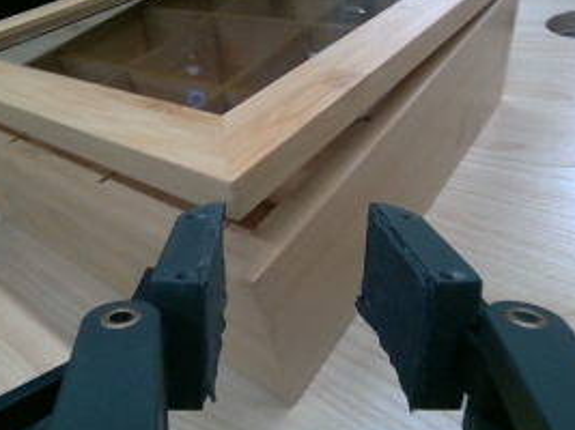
<question>Hey, which is nearer the camera, point 438,325 or point 132,185?</question>
<answer>point 438,325</answer>
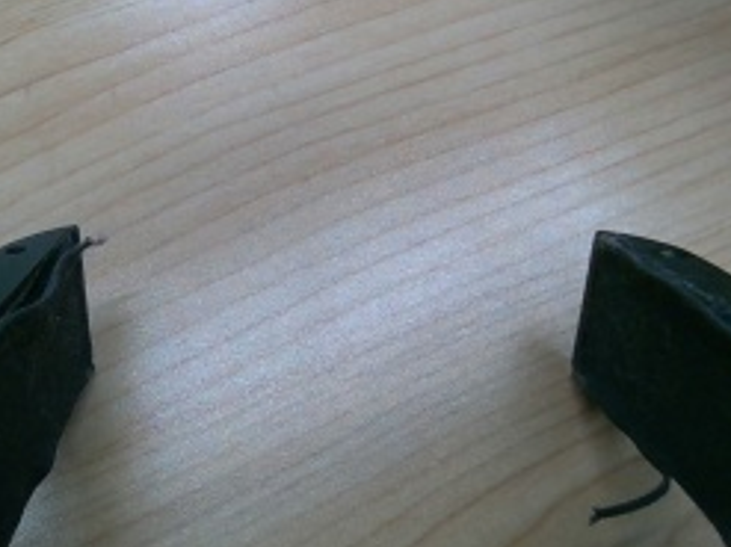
<question>Hey, which is nearer the camera, point 670,394 or point 519,368?</question>
<answer>point 670,394</answer>
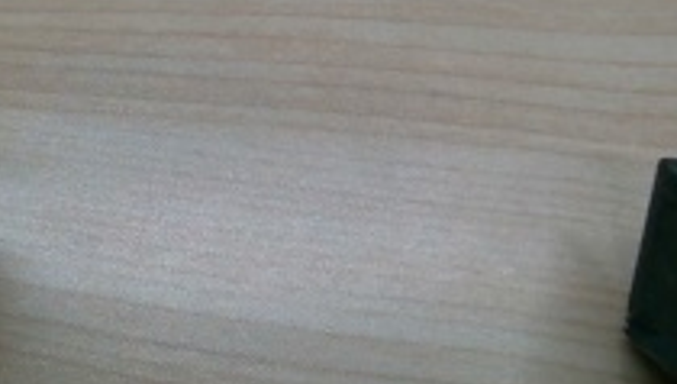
<question>Hey, which is nearer the camera, point 201,256 or point 668,69?</question>
<answer>point 201,256</answer>
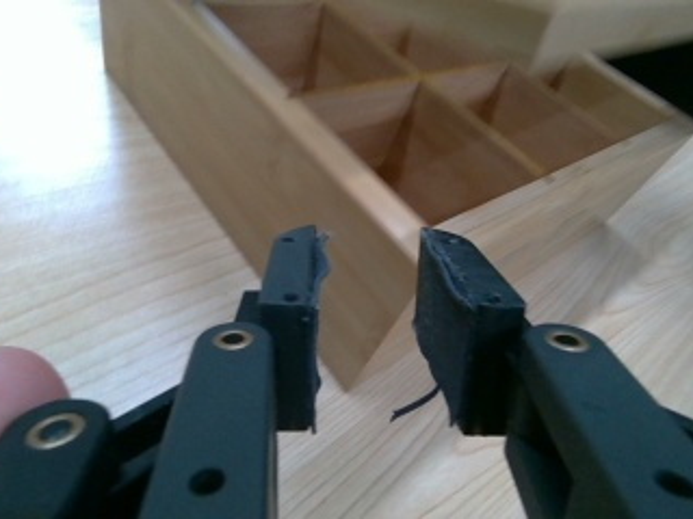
<question>Hey, which is nearer the camera, point 120,107 or point 204,46?</question>
<answer>point 204,46</answer>
